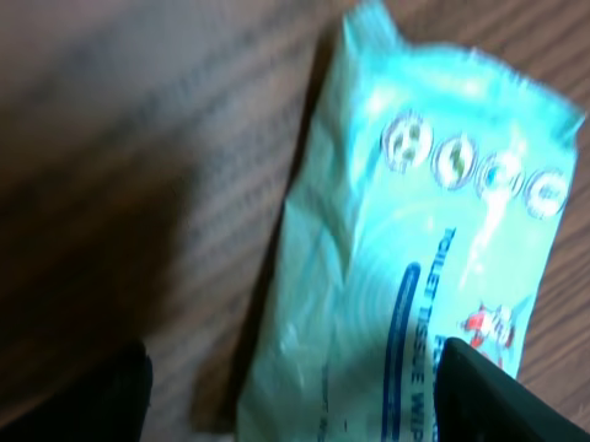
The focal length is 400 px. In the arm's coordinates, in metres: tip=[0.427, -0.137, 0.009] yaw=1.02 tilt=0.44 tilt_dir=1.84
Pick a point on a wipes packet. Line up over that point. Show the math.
Wipes packet: at (424, 203)
Going straight down, the gripper lands at: (267, 362)
Offset right in the picture ~ 0.038 m
Offset up in the picture ~ 0.038 m
Picture right, in the arm's axes = (cos(yaw), sin(yaw)) = (cos(1.02), sin(1.02)) = (0.523, 0.852)
Picture up, in the arm's axes = (-sin(yaw), cos(yaw)) = (-0.852, 0.523)
Move = offset right * picture right + offset up * picture up = 0.038 * (0.523, 0.852) + 0.038 * (-0.852, 0.523) = (-0.013, 0.052) m
Target = tip + move = (0.427, -0.137) + (-0.013, 0.052) = (0.414, -0.085) m
Distance to move = sqrt((-0.013)**2 + 0.052**2) = 0.054 m
Lined up before moving (within 0.02 m)? 0.054 >= 0.02, so no
